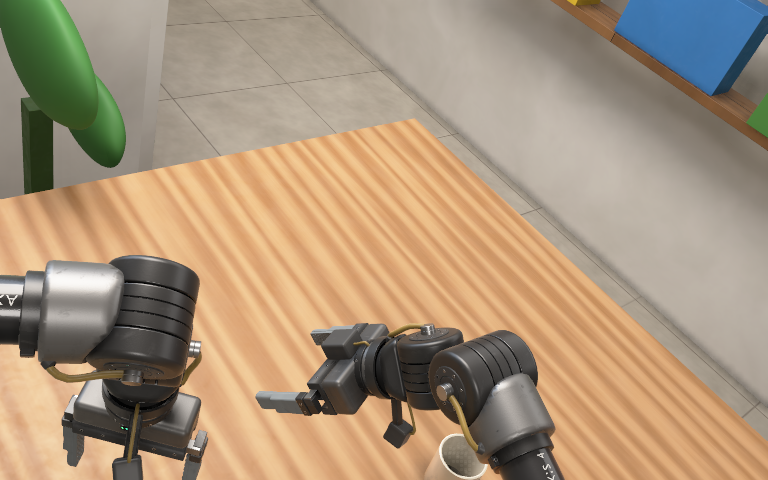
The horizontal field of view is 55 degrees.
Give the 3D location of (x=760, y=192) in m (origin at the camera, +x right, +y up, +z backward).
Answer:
(1.353, 0.171, -2.637)

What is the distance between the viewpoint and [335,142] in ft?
5.72

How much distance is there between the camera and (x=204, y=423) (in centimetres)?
109.5

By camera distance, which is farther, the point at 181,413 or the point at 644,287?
the point at 644,287

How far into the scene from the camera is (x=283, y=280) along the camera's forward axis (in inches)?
53.53

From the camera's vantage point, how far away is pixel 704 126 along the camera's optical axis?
273.3 cm

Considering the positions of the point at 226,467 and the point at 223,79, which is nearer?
the point at 226,467

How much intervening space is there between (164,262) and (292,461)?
608mm

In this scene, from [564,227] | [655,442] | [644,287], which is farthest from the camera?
[564,227]

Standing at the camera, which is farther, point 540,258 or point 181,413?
point 540,258

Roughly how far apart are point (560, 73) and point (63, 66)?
7.853ft

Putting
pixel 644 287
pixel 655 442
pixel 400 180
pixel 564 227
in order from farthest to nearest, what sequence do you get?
pixel 564 227 > pixel 644 287 > pixel 400 180 > pixel 655 442

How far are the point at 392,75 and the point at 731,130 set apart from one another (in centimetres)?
183.4

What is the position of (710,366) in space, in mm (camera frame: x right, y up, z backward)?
(1293, -501, -2905)

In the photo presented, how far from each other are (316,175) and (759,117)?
56.20 inches

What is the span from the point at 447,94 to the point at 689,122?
1.27 meters

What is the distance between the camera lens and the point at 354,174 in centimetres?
167.0

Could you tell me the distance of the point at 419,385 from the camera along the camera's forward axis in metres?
0.76

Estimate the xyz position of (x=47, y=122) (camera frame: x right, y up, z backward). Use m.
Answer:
(-0.728, 0.254, -1.587)

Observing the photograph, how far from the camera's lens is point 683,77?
2379mm

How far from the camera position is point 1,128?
200.9 cm

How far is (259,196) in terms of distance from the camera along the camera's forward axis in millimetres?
1518

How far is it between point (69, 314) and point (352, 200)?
1.09 m
